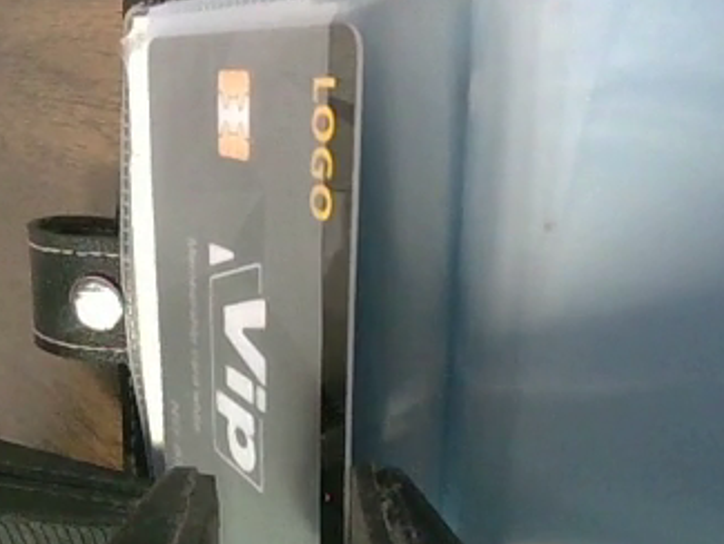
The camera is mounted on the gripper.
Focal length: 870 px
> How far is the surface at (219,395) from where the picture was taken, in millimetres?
approx. 114 mm
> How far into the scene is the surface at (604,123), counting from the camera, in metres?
approx. 0.076 m
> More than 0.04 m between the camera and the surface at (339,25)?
yes
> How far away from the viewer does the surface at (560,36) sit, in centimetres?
approx. 7.8 cm
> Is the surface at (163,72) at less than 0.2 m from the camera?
yes
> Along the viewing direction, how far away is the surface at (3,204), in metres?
approx. 0.194 m
